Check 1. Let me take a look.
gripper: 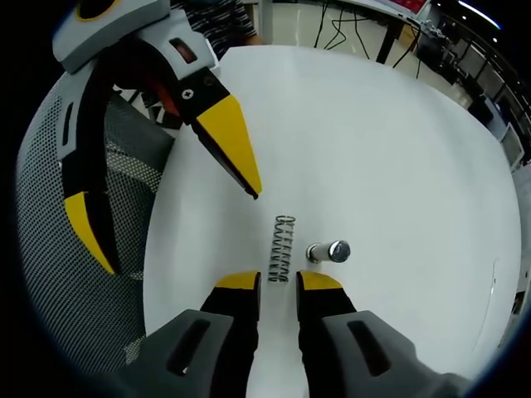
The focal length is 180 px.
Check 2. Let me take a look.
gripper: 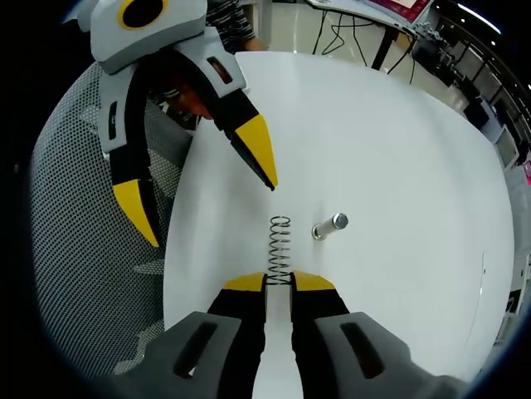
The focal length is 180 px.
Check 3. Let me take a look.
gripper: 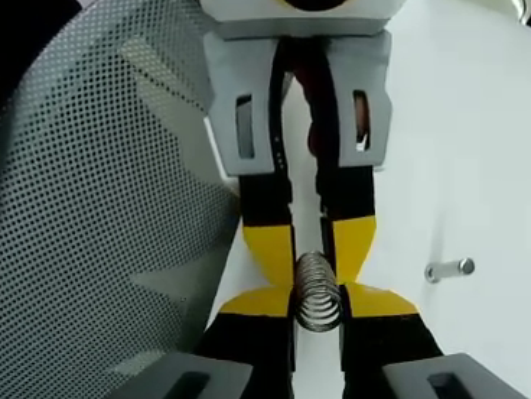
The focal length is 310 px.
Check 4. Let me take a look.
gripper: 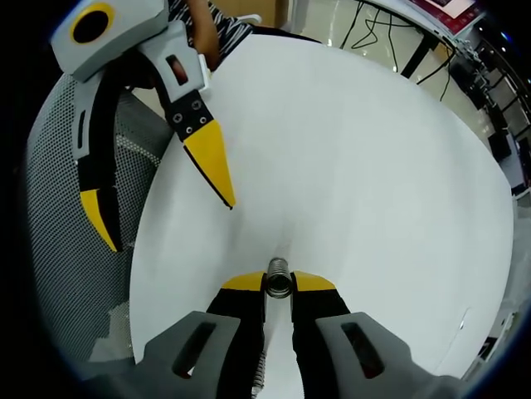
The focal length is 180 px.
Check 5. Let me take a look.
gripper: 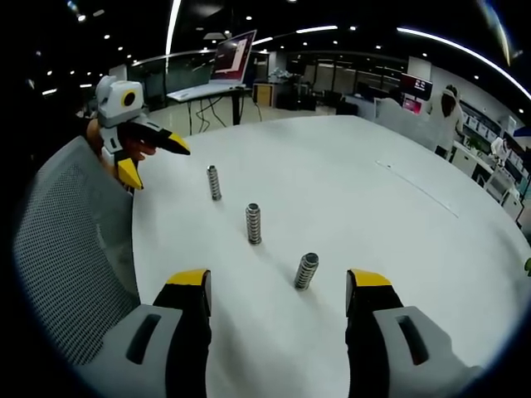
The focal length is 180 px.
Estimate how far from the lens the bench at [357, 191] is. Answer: 12.3 inches.
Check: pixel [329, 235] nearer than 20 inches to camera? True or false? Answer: True.
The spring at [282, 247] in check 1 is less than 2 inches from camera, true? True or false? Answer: False.
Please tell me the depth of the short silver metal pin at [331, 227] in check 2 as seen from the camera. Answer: 4.7 inches.
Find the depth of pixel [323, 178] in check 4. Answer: 6.6 inches.
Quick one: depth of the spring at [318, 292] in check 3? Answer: 4.6 inches.
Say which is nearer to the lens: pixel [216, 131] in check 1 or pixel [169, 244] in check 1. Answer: Pixel [216, 131] in check 1.
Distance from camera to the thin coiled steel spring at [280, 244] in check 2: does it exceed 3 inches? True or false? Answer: True.
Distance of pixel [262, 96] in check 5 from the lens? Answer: 167.5 inches.
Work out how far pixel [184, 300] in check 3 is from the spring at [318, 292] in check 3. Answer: 6.7 inches.
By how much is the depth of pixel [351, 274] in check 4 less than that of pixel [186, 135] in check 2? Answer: 2.4 inches.
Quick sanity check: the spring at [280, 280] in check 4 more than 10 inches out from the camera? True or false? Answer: False.
